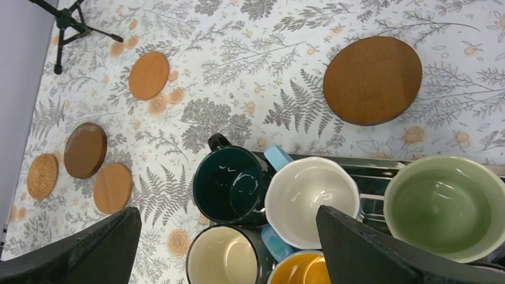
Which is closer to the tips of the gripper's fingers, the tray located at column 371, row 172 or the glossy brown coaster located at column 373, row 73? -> tray
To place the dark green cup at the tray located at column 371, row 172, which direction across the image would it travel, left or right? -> right
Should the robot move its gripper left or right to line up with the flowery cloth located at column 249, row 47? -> right
